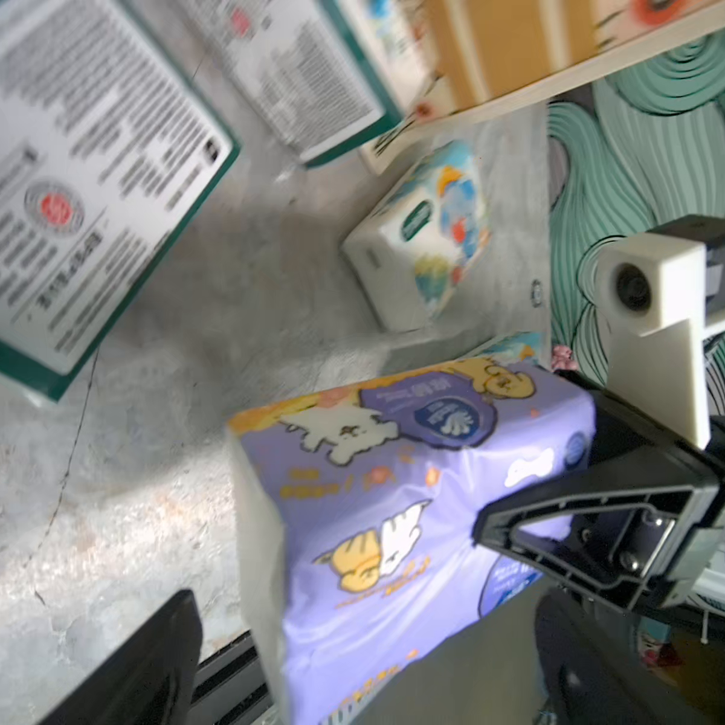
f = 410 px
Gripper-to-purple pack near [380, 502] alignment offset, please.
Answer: 0.3cm right and 0.2cm up should do it.
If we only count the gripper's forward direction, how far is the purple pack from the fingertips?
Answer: Roughly 2.7cm ahead of the tips.
